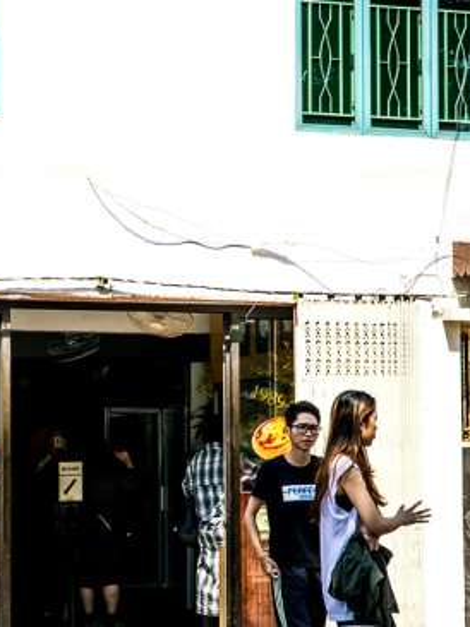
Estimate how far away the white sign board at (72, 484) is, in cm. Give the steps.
Opposite edges: (71, 460), (71, 502)
True span: about 35.1 cm
Apparent span = 502 - 460 = 42 px
Focal length: about 1410 px
Distance = focal length * true span / apparent span = 1410 * 35.1 / 42 = 1178.4 cm
